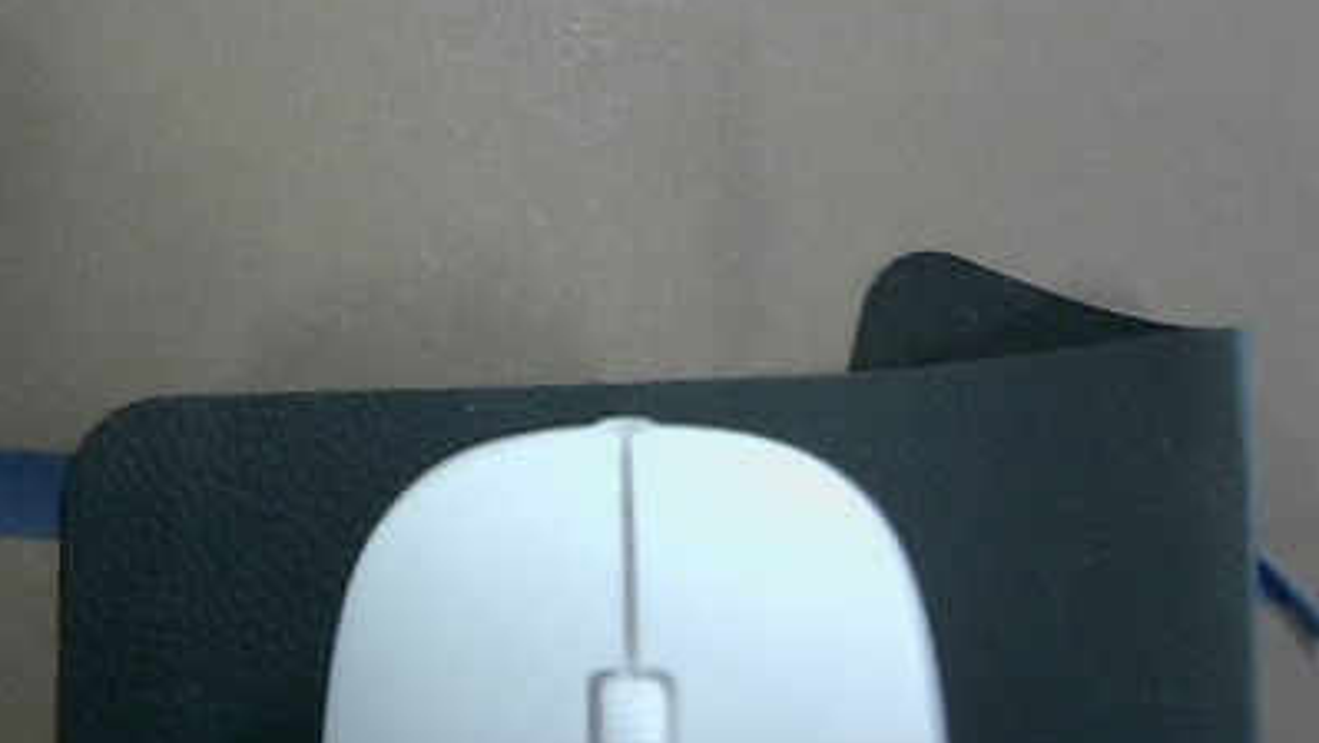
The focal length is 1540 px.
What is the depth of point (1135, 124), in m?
0.230
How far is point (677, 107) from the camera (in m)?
0.216
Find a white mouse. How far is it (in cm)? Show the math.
Pixel: (634, 734)
Edges: (329, 693), (939, 693)
Size in pixels = 939 - 329 = 610 px
True size ≈ 5.1 cm
Distance from the camera = focal length × true size / size in pixels = 1540 × 5.1 / 610 = 12.9 cm
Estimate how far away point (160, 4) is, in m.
0.205
